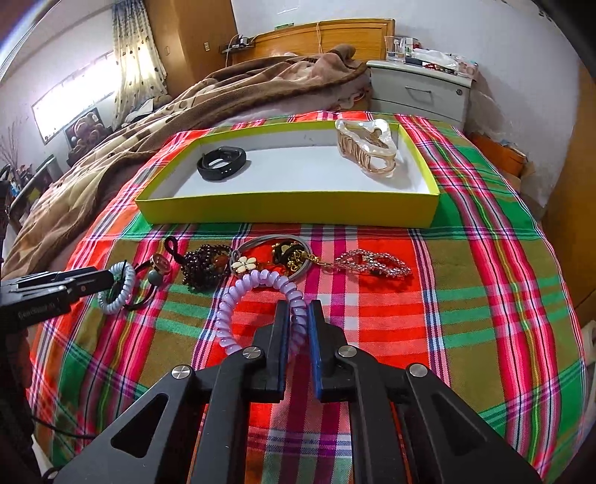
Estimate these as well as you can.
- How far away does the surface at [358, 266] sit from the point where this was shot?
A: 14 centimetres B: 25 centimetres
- A
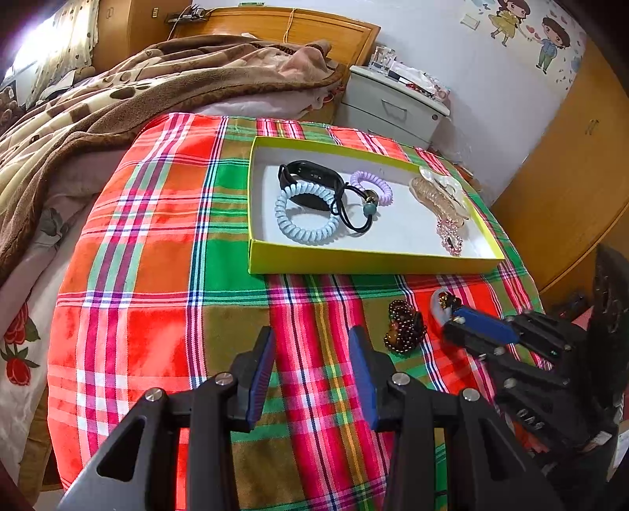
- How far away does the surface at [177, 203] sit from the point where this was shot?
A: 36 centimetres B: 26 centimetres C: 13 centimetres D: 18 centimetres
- D
